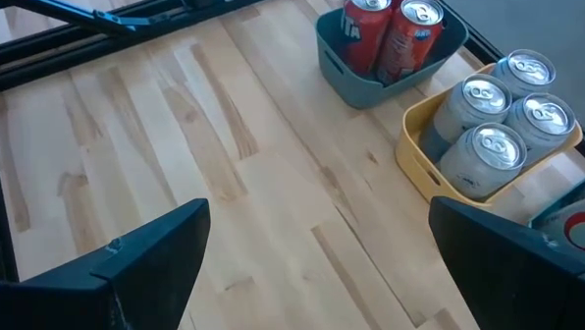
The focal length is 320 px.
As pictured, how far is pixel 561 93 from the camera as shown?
1.63m

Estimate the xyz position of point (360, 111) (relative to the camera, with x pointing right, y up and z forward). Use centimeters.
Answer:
(10.4, 8.1, 48.1)

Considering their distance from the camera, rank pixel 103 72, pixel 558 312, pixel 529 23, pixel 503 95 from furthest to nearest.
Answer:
pixel 529 23
pixel 103 72
pixel 503 95
pixel 558 312

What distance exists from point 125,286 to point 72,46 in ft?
1.99

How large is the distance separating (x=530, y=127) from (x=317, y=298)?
29.6 cm

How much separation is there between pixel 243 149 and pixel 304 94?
0.429ft

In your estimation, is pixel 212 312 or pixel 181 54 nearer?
pixel 212 312

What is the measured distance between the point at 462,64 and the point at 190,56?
455 millimetres

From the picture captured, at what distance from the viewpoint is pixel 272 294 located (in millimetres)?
365

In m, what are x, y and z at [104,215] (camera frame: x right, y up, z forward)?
(-0.235, -0.063, 0.401)

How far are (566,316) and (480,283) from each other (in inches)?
0.93

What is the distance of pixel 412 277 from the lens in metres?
0.38

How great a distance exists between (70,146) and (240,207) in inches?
10.13

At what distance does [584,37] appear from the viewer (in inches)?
71.58

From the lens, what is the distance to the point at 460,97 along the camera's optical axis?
0.35 metres

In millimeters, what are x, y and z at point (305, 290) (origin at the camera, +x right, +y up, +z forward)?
(15, -144, 368)

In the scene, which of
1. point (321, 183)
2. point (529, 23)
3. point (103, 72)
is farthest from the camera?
point (529, 23)

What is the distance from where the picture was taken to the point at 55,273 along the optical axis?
0.202ft

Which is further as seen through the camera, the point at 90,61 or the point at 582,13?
the point at 582,13

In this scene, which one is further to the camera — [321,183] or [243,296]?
[321,183]

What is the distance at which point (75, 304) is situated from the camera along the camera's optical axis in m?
0.05

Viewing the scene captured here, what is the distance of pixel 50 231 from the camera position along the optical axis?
1.279 feet

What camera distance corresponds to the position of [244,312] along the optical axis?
0.36 m
